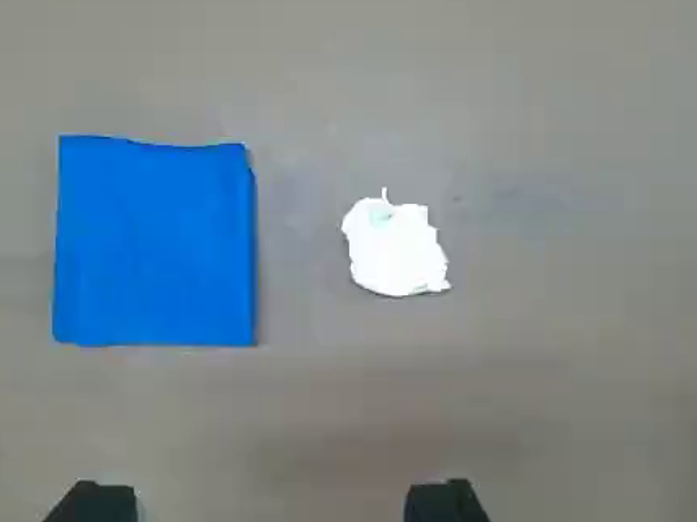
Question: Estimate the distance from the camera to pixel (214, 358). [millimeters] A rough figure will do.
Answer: 589 millimetres

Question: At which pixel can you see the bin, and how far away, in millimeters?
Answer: not visible

